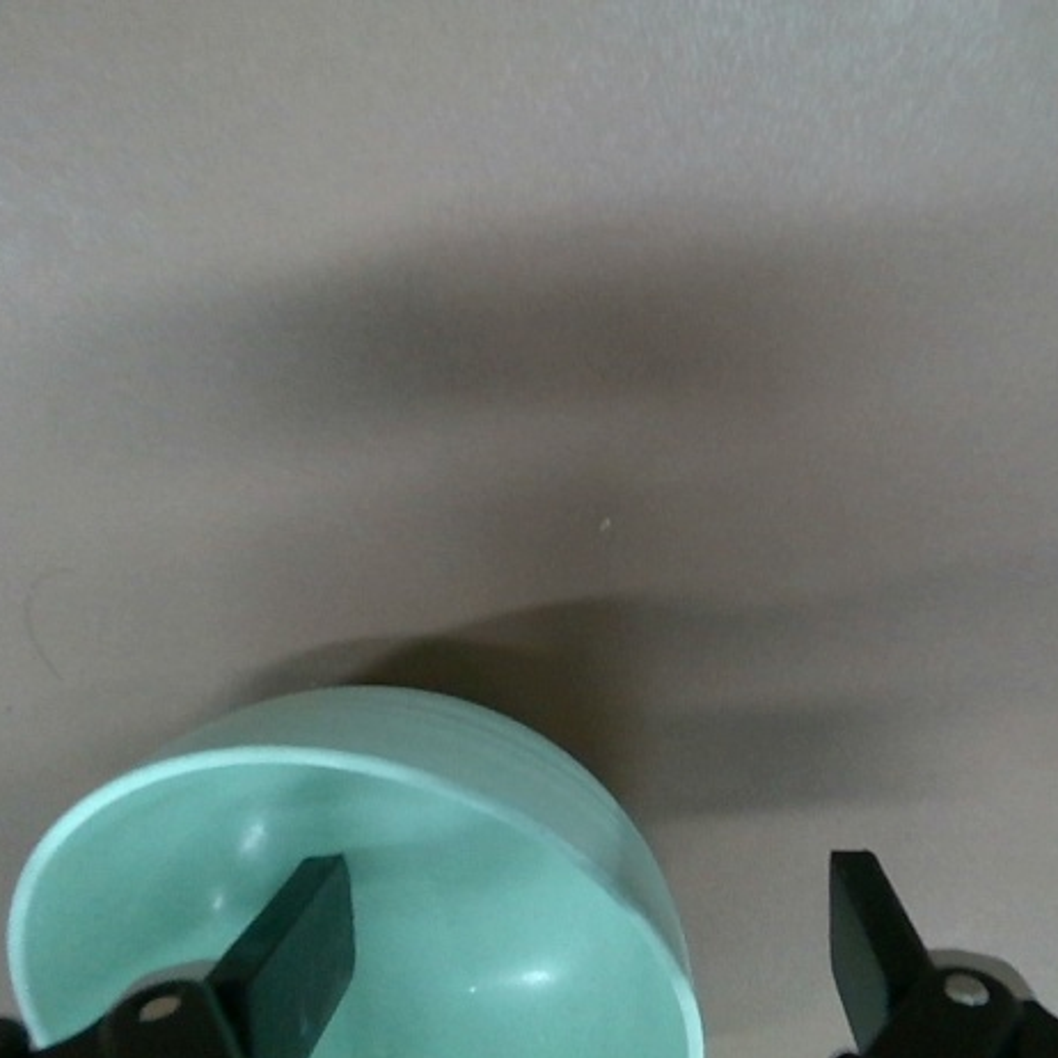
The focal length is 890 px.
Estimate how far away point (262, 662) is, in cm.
20.0
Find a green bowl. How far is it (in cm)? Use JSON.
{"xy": [523, 967], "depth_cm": 21.9}
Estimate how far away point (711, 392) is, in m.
0.166
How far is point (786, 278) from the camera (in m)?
0.157
